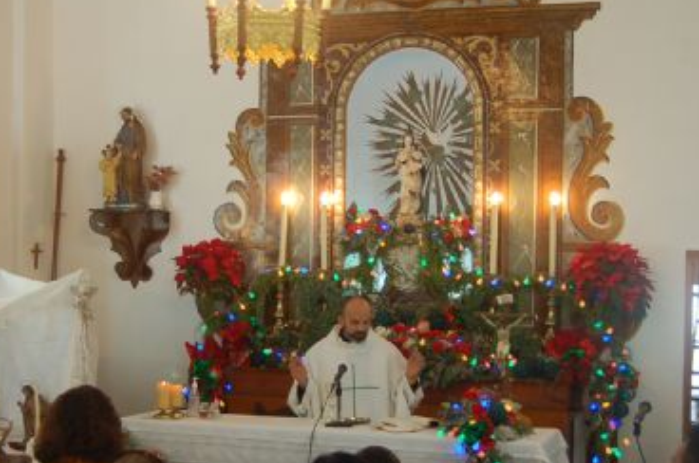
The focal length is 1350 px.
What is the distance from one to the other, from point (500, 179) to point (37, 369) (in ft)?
13.2

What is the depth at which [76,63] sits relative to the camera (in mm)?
11824

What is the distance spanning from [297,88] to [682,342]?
3.71m

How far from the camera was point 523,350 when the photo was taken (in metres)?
9.77

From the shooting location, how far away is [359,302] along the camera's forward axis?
9.20 m

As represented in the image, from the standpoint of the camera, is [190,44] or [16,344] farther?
[190,44]

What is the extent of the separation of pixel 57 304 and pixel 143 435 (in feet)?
4.25

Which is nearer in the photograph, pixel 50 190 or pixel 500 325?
pixel 500 325

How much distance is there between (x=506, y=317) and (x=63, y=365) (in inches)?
129

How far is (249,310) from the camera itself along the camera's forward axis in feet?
34.8

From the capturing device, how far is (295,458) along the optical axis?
781cm

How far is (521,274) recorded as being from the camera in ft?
34.7

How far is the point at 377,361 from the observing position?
926 cm

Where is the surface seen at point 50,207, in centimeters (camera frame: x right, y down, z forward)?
(-265, -21, 1181)

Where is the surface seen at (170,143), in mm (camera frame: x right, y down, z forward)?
(-1551, -765, 11591)

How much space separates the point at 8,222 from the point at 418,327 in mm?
3755

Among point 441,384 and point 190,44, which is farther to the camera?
point 190,44

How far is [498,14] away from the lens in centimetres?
1064

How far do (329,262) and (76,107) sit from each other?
2744 mm

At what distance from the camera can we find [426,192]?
10.9m

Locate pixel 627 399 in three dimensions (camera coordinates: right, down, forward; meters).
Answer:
(2.01, 1.22, 9.90)
